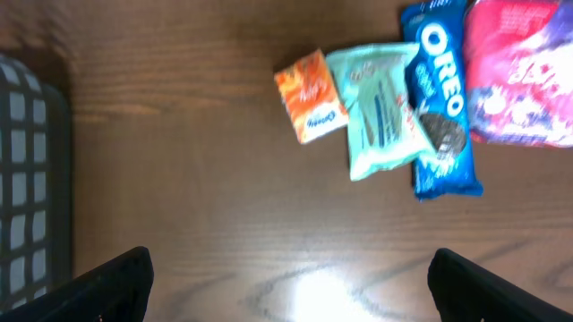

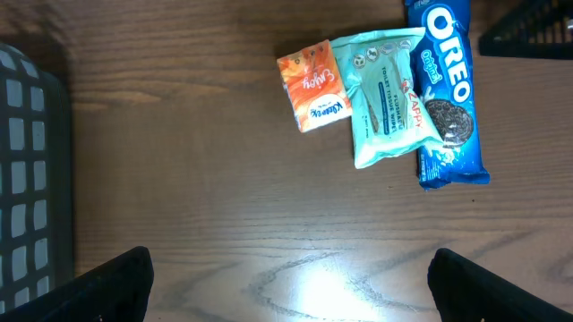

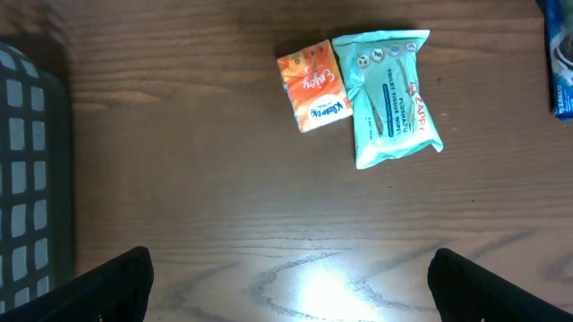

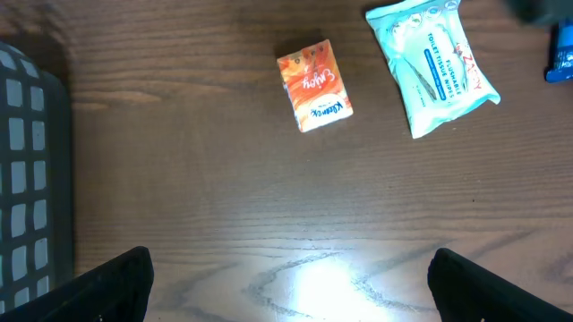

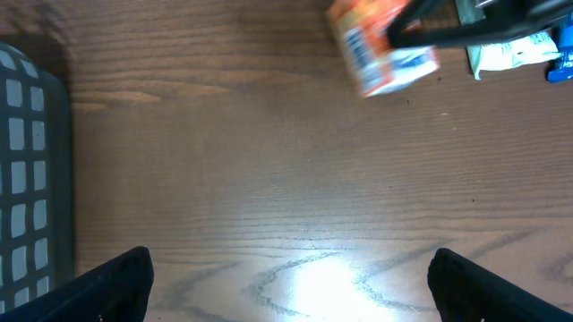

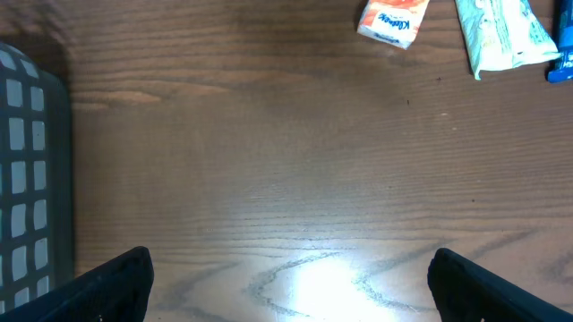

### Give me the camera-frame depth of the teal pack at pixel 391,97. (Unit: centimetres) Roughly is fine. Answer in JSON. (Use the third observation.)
{"estimate_cm": 26}

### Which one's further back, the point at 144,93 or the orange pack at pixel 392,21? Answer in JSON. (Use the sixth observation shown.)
{"estimate": "point at 144,93"}

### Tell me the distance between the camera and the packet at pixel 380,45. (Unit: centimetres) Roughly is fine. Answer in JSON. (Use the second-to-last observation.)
{"estimate_cm": 21}

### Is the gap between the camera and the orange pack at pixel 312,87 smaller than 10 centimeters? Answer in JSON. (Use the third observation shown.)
{"estimate": false}

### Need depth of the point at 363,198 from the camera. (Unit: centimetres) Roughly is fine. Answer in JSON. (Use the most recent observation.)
{"estimate_cm": 30}

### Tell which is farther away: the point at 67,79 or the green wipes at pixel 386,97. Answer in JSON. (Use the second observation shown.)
{"estimate": "point at 67,79"}

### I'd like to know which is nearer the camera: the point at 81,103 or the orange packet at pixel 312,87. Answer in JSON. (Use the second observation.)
{"estimate": "orange packet at pixel 312,87"}

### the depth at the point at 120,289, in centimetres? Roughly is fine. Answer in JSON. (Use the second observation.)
{"estimate_cm": 8}

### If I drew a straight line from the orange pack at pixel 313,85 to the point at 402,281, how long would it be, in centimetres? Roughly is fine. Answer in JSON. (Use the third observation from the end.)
{"estimate_cm": 22}

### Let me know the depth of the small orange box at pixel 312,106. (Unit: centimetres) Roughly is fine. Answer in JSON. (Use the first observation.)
{"estimate_cm": 28}

